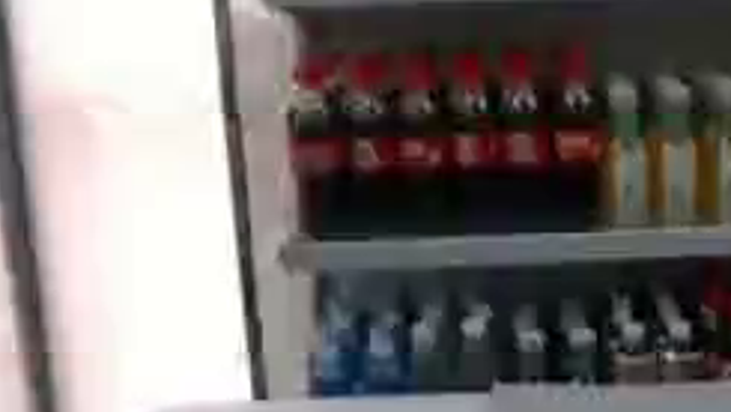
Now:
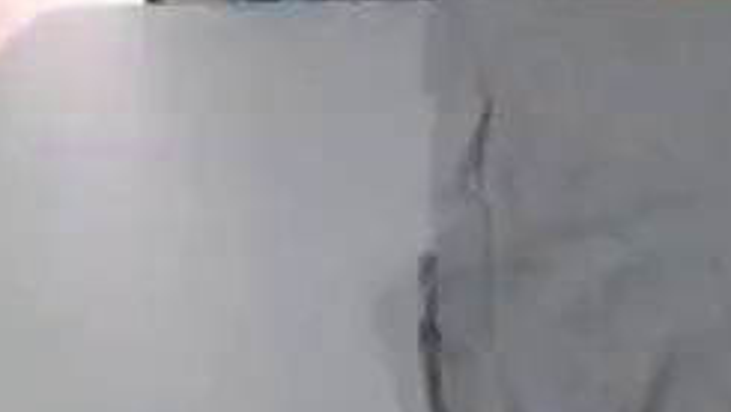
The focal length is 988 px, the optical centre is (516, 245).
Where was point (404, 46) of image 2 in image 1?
out of view
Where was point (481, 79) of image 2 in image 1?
out of view
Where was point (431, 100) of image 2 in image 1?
out of view
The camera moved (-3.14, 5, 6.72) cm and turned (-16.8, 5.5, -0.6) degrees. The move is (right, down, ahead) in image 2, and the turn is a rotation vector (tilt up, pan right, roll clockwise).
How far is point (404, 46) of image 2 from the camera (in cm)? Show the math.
Match in image 1: out of view, so can't triangulate
Depth ≈ 49.3 cm
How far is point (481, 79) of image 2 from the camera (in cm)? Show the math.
Match in image 1: out of view, so can't triangulate
Depth ≈ 45.6 cm
